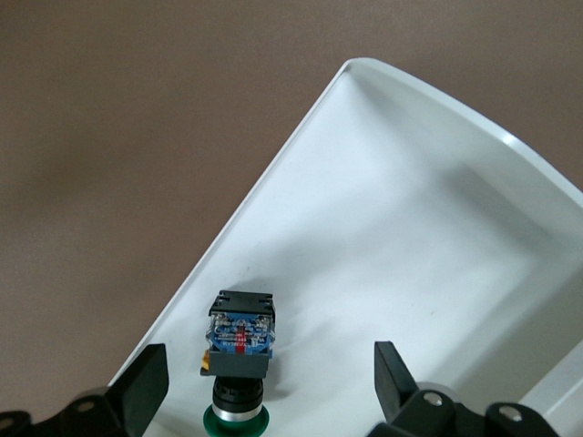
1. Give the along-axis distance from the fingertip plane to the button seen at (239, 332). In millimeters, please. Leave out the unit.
28
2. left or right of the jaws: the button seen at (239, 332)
left
